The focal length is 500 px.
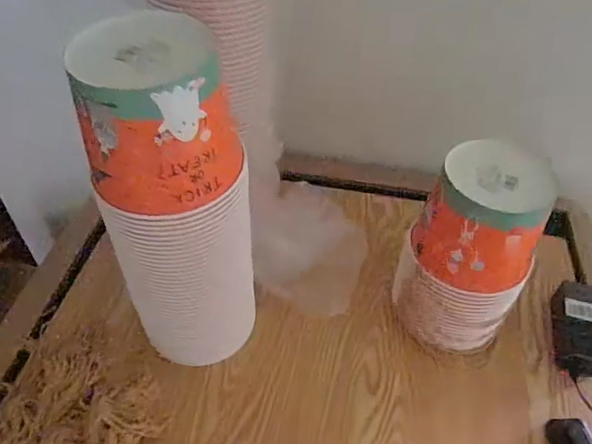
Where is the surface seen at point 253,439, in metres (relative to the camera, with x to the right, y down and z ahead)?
(-0.054, 0.273, 0.625)

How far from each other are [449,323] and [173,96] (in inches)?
19.33

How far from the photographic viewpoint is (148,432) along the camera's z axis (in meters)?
0.609

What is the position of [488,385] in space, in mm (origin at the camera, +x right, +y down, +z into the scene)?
(260, 220, 676)

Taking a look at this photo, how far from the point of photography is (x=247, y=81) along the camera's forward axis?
736 millimetres

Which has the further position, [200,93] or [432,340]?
[432,340]

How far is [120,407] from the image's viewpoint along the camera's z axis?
61.7 cm

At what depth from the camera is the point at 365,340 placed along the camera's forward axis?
2.319 feet

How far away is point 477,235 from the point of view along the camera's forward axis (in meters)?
0.571

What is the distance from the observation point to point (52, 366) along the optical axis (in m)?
0.651

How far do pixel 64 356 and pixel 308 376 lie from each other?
329 millimetres

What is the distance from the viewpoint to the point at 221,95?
436mm

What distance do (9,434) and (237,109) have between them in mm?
503

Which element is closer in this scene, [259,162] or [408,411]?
[408,411]

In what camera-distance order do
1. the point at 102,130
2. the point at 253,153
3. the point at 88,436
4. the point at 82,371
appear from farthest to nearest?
the point at 253,153
the point at 82,371
the point at 88,436
the point at 102,130

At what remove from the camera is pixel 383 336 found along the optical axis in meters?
0.718

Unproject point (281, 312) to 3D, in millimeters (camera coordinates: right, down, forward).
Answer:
(-21, 135, 743)

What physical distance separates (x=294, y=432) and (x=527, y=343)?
1.165 feet

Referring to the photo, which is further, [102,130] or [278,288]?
[278,288]

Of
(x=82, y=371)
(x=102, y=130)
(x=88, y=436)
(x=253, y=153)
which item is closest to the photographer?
(x=102, y=130)

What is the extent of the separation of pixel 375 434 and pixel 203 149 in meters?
0.426

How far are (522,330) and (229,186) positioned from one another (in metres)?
0.502

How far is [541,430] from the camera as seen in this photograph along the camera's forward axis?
2.092 feet
